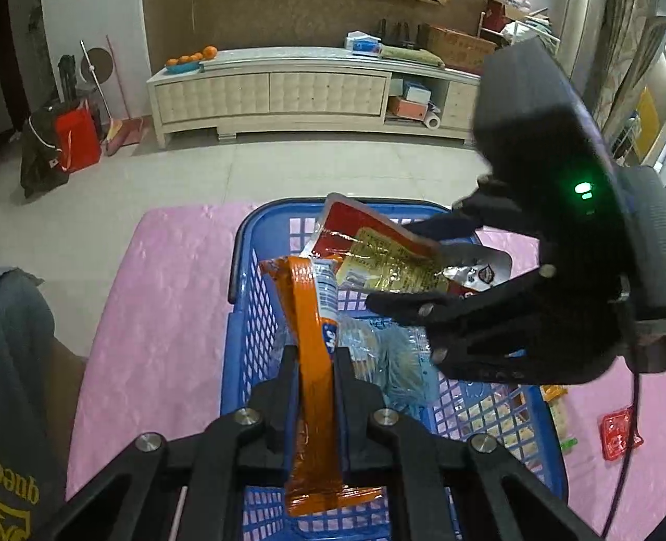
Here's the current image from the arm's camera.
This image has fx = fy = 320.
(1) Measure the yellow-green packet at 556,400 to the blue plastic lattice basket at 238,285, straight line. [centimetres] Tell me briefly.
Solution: 32.4 cm or so.
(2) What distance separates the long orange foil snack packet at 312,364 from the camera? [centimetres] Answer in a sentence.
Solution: That's 10.7 cm.
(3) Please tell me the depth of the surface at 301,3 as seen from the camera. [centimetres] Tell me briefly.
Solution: Maybe 119.8 cm.
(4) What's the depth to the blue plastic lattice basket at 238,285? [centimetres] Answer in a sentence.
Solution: Its depth is about 18.5 cm.
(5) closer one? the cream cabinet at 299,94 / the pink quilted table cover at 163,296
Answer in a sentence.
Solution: The pink quilted table cover is closest.
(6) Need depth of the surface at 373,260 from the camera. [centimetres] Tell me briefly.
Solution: About 20.5 cm.
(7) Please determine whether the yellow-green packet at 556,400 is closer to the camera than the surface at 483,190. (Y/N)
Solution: N.
